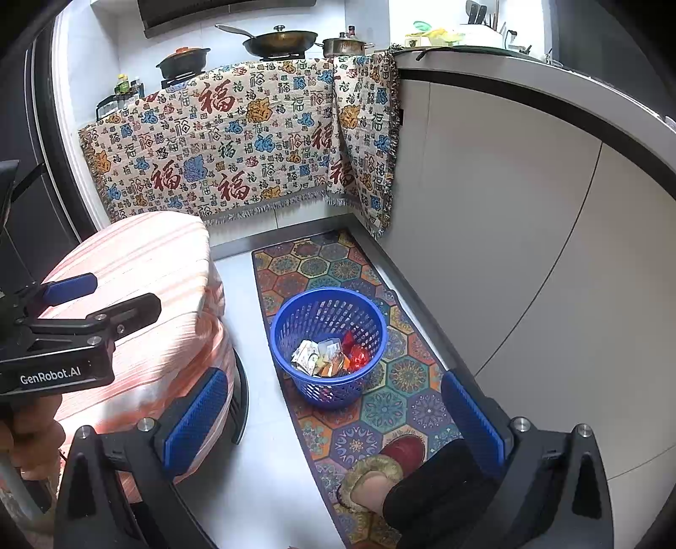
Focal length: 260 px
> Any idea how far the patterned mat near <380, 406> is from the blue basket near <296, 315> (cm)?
~35.2 centimeters
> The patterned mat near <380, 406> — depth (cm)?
~68.3 centimeters
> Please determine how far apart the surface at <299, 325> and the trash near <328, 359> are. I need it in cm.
~12.2 centimeters
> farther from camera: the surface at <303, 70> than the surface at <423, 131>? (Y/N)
Y
